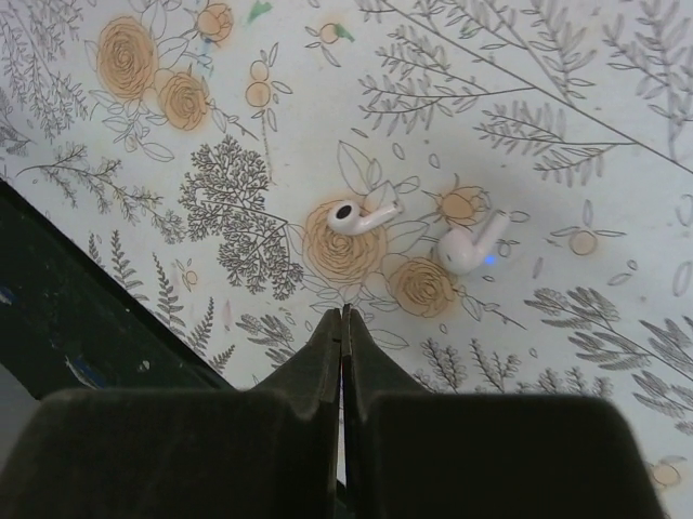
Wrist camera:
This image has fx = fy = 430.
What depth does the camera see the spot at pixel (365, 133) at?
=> 0.180 metres
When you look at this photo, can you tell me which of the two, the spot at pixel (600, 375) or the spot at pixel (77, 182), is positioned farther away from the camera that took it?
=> The spot at pixel (77, 182)
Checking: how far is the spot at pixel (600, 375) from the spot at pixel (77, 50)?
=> 0.297 metres
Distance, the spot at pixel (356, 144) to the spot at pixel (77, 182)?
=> 0.172 metres
